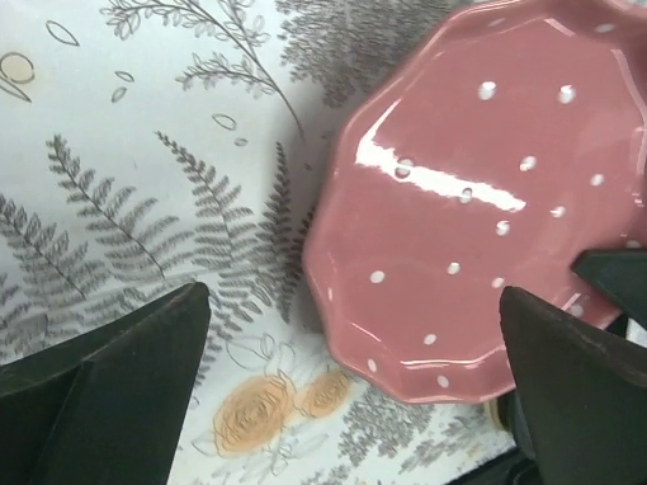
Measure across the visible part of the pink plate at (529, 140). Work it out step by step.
Actual span ≈ 18.4 cm
Edges: (369, 379), (631, 5)
Apparent span = √((631 − 369)² + (379 − 5)²) = 457 px
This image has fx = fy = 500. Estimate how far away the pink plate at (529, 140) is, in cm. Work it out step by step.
Distance = focal length × actual span / apparent span = 500 × 18.4 / 457 = 20.1 cm
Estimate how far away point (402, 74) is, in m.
0.165
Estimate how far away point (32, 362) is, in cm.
8.6
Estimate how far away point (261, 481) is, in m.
0.237
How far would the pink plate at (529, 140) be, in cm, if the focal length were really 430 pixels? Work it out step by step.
Distance = focal length × actual span / apparent span = 430 × 18.4 / 457 = 17.3 cm
